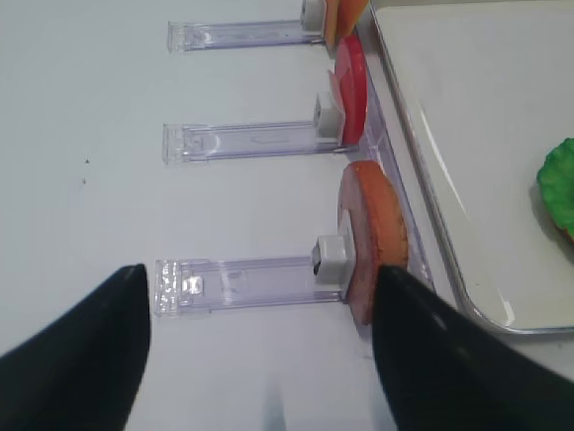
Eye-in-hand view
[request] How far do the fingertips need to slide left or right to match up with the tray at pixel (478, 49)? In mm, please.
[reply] right: 208 millimetres
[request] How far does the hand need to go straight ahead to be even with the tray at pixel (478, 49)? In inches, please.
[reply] 14.2 inches
